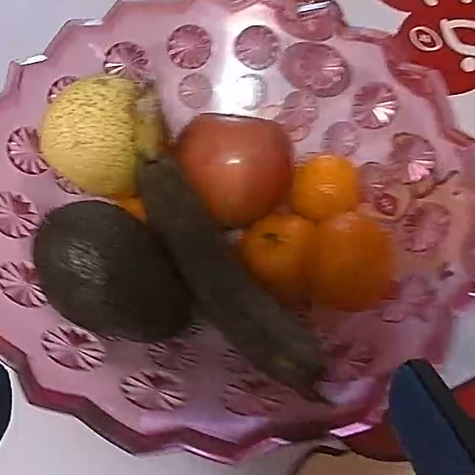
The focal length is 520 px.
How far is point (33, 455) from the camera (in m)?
0.247
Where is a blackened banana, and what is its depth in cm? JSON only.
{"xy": [222, 278], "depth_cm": 23.9}
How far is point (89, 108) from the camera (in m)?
0.244
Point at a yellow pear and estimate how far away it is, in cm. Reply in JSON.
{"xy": [94, 133], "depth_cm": 24.4}
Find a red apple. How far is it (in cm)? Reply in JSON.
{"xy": [234, 166], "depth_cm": 25.9}
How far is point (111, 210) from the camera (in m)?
0.233
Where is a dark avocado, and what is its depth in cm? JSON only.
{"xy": [103, 269], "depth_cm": 21.8}
